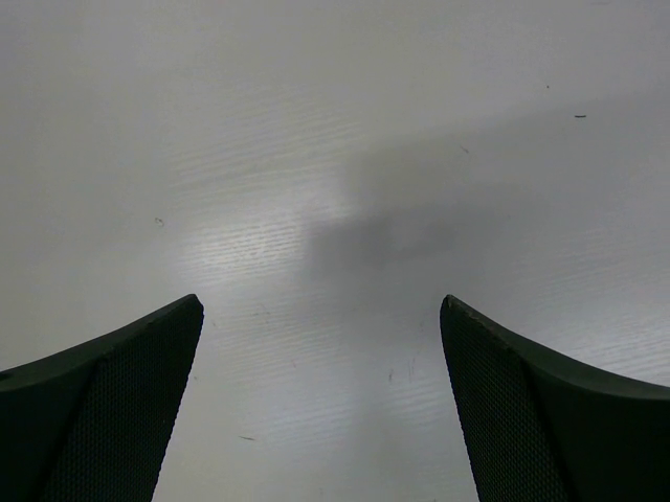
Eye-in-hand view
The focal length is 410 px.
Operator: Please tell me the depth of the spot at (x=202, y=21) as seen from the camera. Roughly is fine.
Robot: Somewhere near 27 cm.
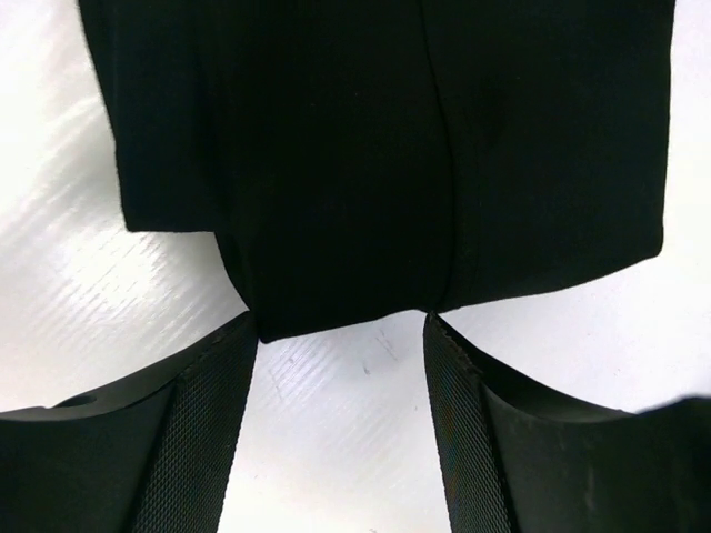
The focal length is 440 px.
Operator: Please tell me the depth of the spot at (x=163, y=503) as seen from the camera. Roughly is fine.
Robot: Somewhere near 8 cm.
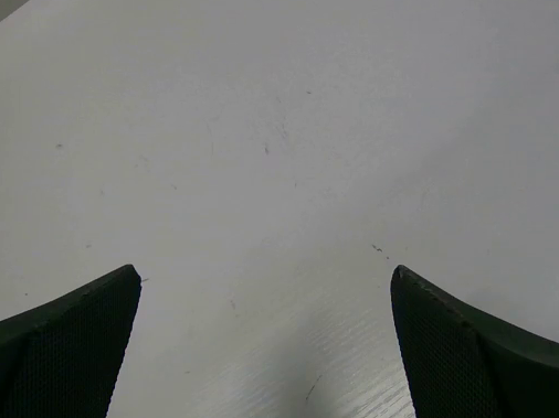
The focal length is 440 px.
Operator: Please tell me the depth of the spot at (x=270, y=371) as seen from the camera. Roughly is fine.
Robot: Somewhere near 21 cm.
